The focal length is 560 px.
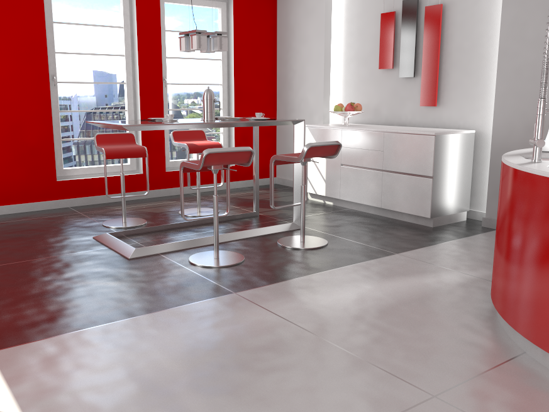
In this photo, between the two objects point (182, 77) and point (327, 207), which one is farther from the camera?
point (182, 77)

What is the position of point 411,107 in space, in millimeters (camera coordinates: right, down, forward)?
(1484, -1062, 6068)

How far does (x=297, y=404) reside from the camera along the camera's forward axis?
7.29ft

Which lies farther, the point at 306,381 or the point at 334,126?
the point at 334,126

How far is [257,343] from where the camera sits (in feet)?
9.07

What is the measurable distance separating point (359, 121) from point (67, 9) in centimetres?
350

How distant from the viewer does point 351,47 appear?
6.68 meters

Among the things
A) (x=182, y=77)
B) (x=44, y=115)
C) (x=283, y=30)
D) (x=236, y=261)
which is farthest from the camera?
(x=283, y=30)

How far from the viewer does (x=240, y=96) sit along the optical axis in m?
7.25

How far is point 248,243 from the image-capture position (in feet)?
15.2

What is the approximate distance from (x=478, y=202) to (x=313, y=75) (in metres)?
2.62

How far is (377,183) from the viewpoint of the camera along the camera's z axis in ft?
18.6

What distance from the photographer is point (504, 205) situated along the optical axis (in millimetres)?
2886

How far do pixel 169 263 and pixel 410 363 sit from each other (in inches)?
81.2

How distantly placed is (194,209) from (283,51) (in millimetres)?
2683

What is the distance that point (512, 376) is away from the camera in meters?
2.46

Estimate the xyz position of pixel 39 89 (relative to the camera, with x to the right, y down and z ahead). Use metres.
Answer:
(-2.45, -1.22, 5.76)

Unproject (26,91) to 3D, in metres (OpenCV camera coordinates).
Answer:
(-2.56, -1.18, 5.69)

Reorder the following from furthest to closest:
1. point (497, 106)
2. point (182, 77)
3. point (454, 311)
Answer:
1. point (182, 77)
2. point (497, 106)
3. point (454, 311)

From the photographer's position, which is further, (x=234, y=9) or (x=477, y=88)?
(x=234, y=9)

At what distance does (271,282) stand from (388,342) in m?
1.08

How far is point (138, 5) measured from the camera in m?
6.25

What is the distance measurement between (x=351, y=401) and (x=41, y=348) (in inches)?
59.6
